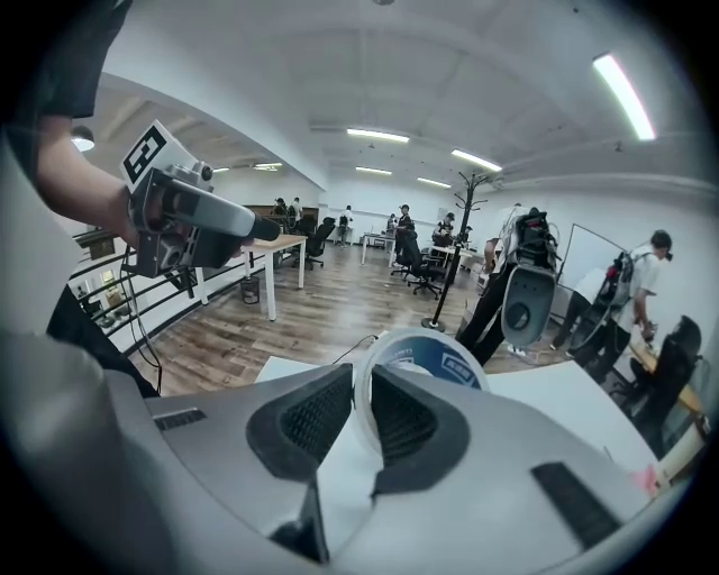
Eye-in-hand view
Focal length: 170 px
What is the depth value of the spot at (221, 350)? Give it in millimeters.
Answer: 1107 millimeters
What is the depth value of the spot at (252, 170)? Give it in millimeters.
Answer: 4782 millimeters
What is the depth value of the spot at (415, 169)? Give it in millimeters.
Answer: 4992 millimeters
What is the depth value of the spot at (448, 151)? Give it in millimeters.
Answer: 3553 millimeters
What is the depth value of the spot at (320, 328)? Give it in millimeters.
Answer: 1635 millimeters
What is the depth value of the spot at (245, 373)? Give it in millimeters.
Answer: 996 millimeters
